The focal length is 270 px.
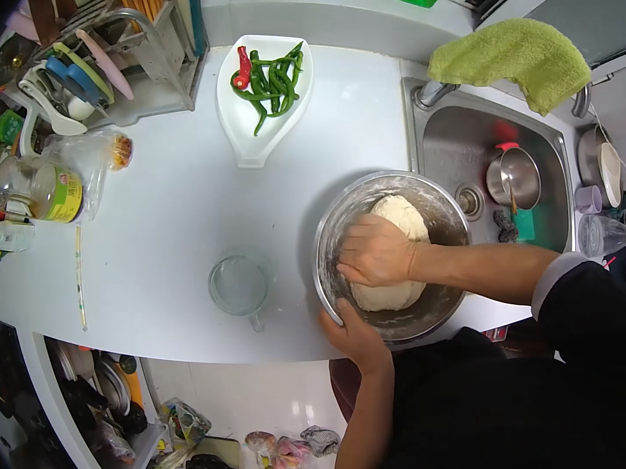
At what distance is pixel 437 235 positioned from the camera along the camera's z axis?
16.72 inches

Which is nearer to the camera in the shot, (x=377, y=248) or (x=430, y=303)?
(x=377, y=248)

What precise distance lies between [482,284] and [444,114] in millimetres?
582

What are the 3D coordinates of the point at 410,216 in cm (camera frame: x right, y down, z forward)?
(15.3, -2.8, 40.1)

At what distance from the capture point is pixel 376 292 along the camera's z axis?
0.39 meters

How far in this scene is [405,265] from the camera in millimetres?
354

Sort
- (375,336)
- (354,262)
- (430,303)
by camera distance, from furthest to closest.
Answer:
1. (430,303)
2. (354,262)
3. (375,336)

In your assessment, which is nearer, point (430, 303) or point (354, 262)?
point (354, 262)

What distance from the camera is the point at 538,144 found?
23.84 inches

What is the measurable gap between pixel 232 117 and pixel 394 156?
0.30 meters

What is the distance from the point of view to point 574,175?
0.55 metres

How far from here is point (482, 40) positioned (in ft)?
0.81

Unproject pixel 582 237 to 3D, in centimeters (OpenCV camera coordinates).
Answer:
(87.6, 0.2, 54.3)

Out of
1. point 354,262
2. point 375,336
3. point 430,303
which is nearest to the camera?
point 375,336

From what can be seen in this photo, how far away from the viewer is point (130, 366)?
94.8cm

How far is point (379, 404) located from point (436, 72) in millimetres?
528

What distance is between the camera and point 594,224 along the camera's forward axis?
0.51 m

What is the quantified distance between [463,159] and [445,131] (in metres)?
0.11

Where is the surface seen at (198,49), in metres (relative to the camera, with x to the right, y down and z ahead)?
(-0.211, -0.314, 0.350)

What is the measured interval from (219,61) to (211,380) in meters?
1.38

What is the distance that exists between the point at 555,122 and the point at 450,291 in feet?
2.53

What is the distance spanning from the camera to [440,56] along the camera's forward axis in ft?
1.10
